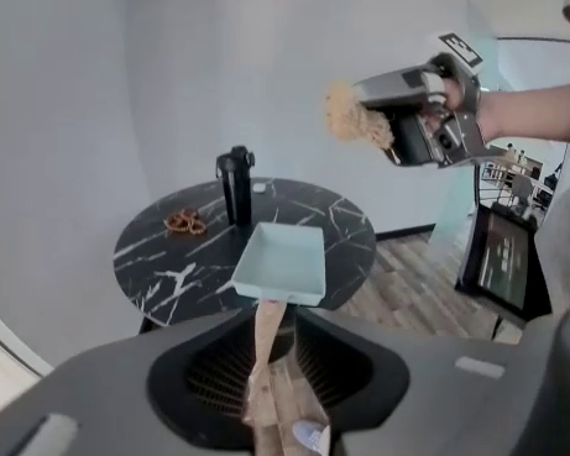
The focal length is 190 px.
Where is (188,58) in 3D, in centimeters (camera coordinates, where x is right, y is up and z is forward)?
(-50.7, 90.5, 69.3)

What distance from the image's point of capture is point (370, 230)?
51.5 cm

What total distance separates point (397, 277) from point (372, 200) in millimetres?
596

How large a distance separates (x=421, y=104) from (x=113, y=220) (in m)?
1.066

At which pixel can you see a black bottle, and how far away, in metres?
(235, 185), 0.467 metres

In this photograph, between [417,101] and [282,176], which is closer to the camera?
[417,101]

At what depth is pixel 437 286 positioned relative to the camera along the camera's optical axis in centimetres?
110.7

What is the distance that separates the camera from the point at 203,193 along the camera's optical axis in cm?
74.2

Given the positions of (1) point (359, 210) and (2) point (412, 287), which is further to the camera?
(2) point (412, 287)

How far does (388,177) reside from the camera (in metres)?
1.273

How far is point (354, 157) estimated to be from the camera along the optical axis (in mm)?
1155

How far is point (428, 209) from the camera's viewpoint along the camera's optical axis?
1521 mm

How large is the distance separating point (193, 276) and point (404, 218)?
1720mm

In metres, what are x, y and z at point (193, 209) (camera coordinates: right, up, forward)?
(-0.323, 0.064, 0.609)

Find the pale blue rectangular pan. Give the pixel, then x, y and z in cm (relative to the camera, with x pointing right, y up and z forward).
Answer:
(281, 263), at (-0.8, -7.7, 39.6)

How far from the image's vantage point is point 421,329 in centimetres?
86.6

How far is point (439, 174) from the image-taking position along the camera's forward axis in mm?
1342

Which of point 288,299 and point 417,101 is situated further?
point 288,299

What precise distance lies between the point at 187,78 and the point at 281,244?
1035 millimetres

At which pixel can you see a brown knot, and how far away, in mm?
[184, 223], 519 mm
